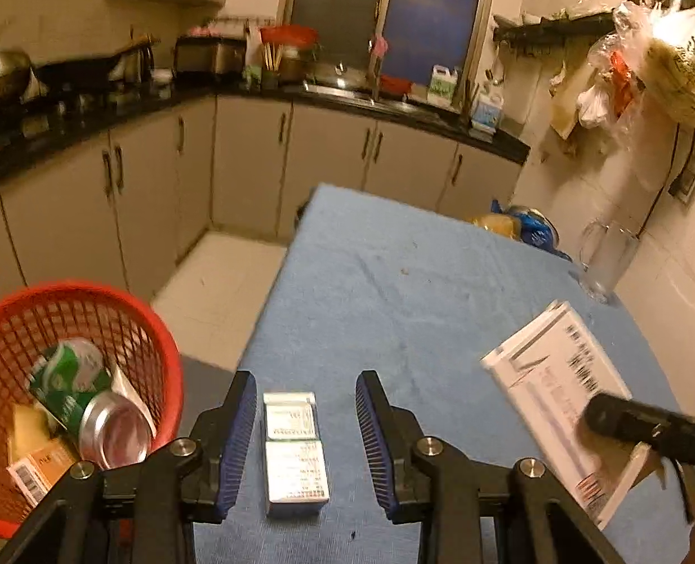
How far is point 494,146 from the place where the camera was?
4.617 ft

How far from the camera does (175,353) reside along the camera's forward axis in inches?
7.82

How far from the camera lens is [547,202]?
1.188 m

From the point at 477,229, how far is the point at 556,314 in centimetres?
54.1

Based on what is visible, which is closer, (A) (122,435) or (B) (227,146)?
(A) (122,435)

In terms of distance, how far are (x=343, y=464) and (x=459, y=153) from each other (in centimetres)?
148.0

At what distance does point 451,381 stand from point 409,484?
26.7 cm

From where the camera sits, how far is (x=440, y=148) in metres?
1.417

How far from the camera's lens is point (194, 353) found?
1.116 meters

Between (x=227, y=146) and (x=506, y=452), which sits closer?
(x=506, y=452)

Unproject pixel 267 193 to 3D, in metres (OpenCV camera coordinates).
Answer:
(-0.380, -0.428, 1.599)

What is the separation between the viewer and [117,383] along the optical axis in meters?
0.240

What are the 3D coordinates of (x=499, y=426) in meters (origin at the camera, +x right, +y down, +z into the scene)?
(0.145, 0.132, 0.281)

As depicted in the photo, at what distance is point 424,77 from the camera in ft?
5.752

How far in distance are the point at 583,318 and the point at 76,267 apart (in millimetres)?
1140

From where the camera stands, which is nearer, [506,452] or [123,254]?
[506,452]

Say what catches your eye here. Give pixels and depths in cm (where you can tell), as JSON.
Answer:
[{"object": "glass jug", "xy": [605, 265]}, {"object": "green can", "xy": [76, 384], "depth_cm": 20.2}, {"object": "small white box", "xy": [295, 451], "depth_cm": 18.7}, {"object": "blue tablecloth", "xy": [394, 282], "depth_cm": 42.6}]

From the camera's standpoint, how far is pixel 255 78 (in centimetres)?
141.6
